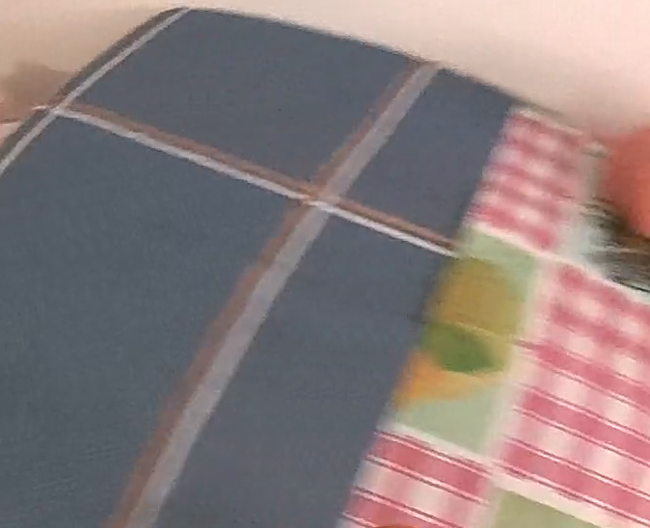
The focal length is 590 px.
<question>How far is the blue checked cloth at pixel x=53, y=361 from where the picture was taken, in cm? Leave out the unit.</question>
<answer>24.9</answer>
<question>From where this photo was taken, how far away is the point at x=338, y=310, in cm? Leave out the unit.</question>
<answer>27.1</answer>
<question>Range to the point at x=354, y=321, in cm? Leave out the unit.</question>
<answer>26.8</answer>
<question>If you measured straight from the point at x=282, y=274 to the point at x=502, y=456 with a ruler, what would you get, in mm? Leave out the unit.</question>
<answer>131</answer>
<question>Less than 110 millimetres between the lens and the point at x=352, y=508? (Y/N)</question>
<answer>N</answer>
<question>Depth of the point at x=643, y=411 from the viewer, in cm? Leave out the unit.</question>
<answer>24.4</answer>
